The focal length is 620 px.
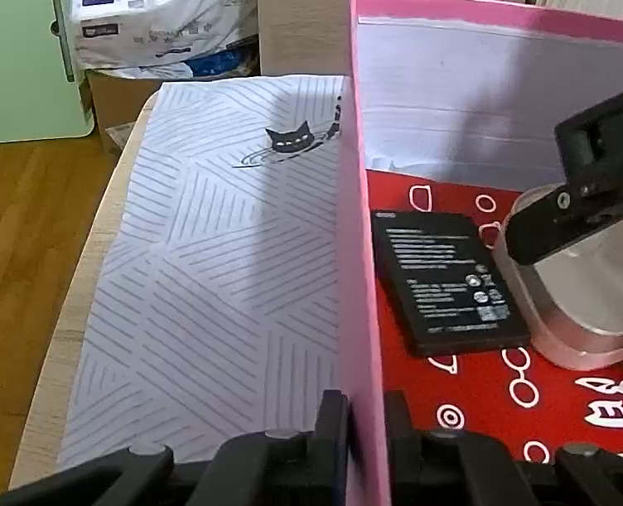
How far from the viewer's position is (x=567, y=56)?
0.23m

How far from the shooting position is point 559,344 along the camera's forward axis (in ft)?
0.68

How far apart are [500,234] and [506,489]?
0.19 metres

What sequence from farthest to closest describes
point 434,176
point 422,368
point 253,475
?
1. point 434,176
2. point 422,368
3. point 253,475

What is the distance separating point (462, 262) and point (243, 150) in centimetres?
13.8

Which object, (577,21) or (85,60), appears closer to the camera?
(577,21)

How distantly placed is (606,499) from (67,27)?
55.19 inches

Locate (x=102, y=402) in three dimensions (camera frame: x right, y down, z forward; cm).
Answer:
(-8.0, 5.7, 22.1)

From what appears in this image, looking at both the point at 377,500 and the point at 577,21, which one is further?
the point at 577,21

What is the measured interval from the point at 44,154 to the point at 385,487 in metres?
1.52

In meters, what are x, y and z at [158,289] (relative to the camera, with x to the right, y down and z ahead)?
(-0.065, 0.015, 0.257)

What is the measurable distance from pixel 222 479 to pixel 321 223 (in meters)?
0.20

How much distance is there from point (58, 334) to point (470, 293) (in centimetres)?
16.9

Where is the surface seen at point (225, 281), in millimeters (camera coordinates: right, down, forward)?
(-36, 12, 259)

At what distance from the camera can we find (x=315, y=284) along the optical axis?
257 mm

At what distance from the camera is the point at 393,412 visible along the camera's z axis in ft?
0.36

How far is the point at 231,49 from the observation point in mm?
1171

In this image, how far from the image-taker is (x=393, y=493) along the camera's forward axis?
3.58 inches

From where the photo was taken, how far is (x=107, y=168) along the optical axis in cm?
137.1

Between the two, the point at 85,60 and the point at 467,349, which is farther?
the point at 85,60

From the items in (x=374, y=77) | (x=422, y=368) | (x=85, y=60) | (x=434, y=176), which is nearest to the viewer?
(x=422, y=368)

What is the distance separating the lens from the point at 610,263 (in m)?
0.22

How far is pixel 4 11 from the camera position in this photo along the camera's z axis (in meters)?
1.20
